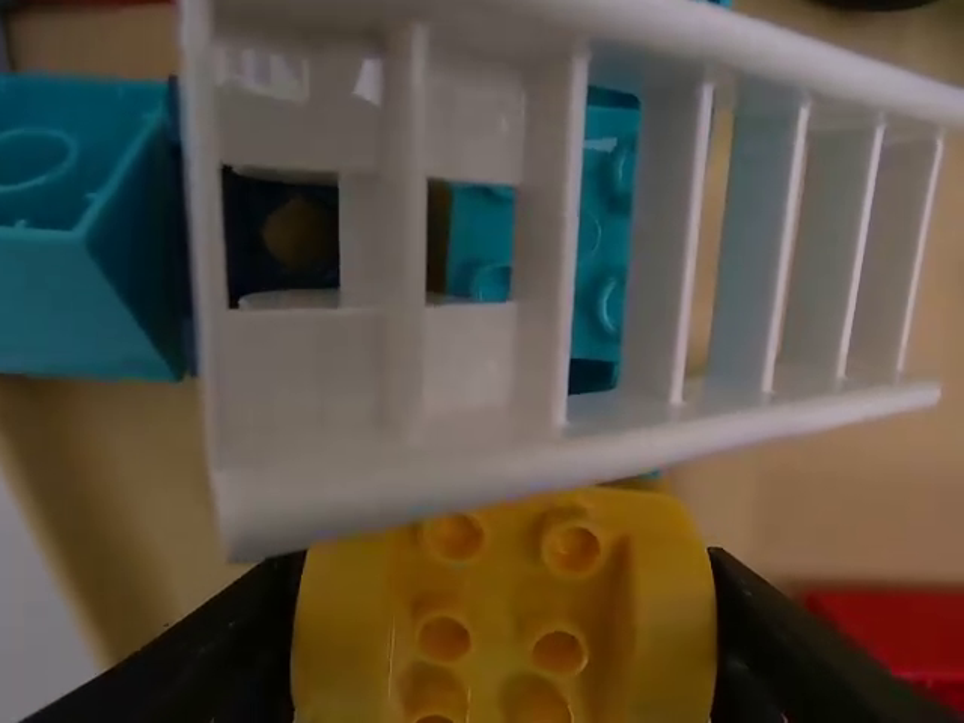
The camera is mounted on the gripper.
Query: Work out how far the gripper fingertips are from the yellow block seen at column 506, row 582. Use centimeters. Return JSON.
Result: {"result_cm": 2.0}
